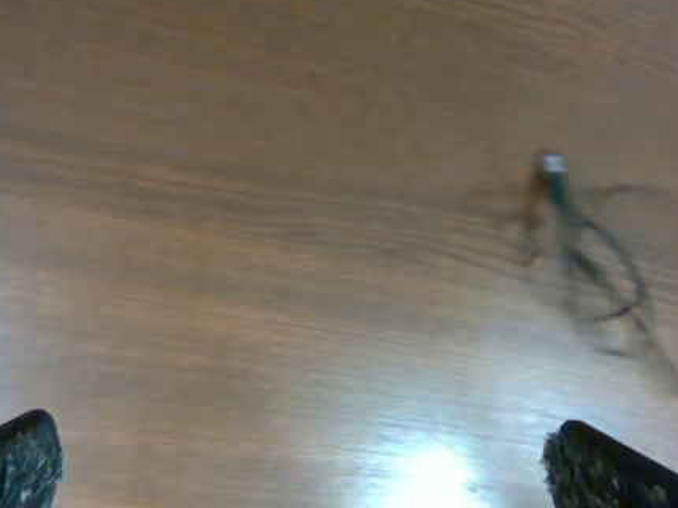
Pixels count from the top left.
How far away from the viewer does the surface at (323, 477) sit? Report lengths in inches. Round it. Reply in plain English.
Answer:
The range from the camera to the surface at (323, 477) is 16in.
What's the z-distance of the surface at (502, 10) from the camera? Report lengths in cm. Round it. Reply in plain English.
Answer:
The surface at (502, 10) has a depth from the camera of 36cm.
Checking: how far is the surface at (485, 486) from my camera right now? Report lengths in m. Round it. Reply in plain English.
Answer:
Measured from the camera, the surface at (485, 486) is 0.44m away.
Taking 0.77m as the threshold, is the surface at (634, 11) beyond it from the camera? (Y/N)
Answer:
N.
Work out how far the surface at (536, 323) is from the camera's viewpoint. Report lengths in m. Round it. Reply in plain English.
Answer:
The surface at (536, 323) appears at a camera distance of 0.41m.
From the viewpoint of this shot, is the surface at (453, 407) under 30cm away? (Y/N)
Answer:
N.
